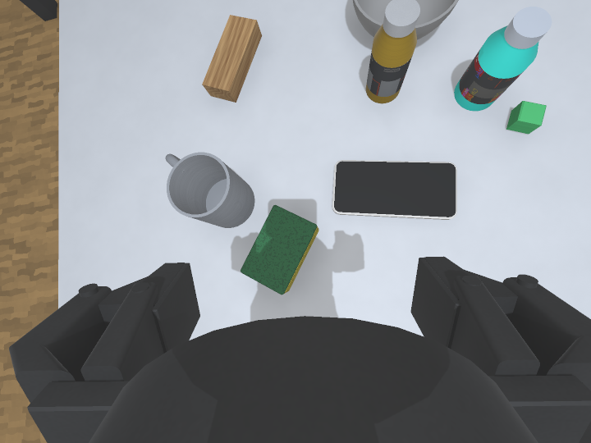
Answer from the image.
Input: What's the distance from my viewpoint to the sponge @ column 280, row 249? [centimetres] Just the number.
Output: 31.2
Input: What's the camera's distance to the mug @ column 206, row 189? [centimetres] Just the number.
Output: 36.4
Input: Depth of the cube @ column 526, row 117 from the viewer? [centimetres] Just the number.
Output: 30.7
Input: Along the viewing direction, how far away is the bottle @ column 392, row 51? [centimetres] Just the number.
Output: 27.4
